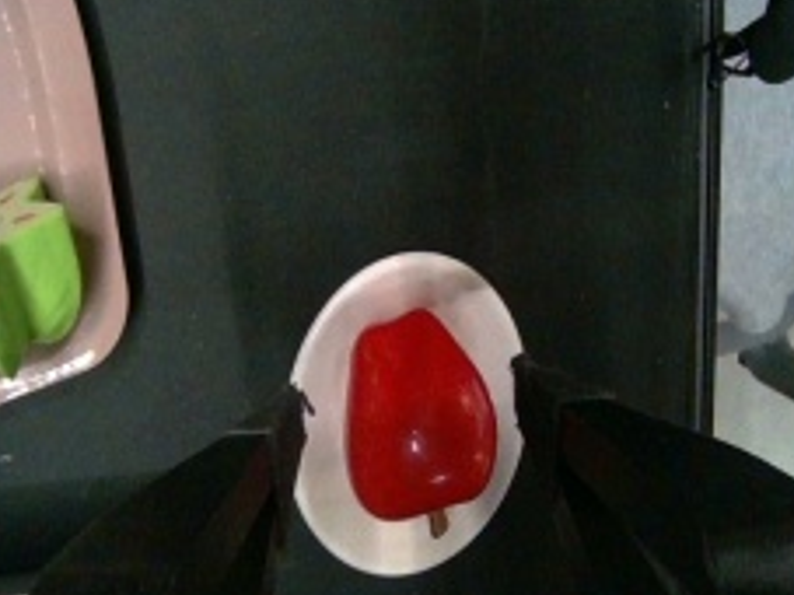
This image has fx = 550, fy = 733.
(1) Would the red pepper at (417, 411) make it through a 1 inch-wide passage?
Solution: No.
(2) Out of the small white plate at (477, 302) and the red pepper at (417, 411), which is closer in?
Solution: The red pepper.
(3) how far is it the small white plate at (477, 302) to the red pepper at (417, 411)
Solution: 0.053 meters.
